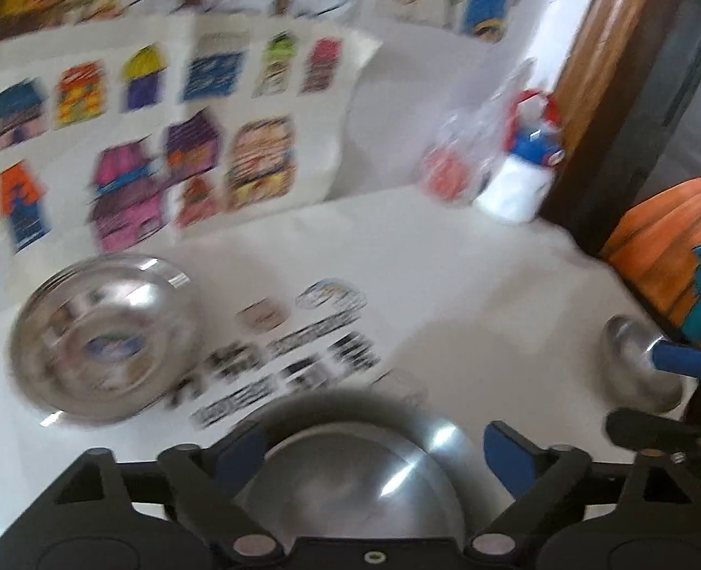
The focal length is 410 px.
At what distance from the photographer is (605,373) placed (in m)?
0.355

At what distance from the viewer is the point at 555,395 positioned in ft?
1.145

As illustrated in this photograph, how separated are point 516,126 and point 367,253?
0.277m

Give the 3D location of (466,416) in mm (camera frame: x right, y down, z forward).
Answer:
(96, 108, 315)

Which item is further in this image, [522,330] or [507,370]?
[522,330]

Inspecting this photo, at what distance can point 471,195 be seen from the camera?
1.839ft

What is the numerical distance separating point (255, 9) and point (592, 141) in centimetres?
57.0

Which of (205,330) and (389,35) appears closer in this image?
(205,330)

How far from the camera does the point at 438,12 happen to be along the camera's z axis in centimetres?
39.8

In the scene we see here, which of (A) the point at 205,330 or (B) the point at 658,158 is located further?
(B) the point at 658,158

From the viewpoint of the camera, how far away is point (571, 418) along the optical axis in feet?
1.084

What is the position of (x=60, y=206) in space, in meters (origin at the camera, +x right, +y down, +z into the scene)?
(-0.250, -0.075, 0.282)

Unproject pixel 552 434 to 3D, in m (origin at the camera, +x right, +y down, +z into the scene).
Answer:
(0.181, 0.131, 0.315)

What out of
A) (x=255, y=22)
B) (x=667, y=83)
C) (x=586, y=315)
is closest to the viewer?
(x=255, y=22)

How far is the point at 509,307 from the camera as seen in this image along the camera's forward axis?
1.411 feet

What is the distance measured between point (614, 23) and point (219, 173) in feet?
1.893

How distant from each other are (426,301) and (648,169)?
23.88 inches

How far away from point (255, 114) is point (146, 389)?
26.5 cm

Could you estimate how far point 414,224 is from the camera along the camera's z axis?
0.507 meters

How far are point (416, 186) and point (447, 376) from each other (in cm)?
33.1

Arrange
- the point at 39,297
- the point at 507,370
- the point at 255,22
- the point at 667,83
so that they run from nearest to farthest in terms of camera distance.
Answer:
the point at 39,297 < the point at 255,22 < the point at 507,370 < the point at 667,83

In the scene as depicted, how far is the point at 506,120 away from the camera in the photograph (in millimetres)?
480

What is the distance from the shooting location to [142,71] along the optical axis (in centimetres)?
26.1
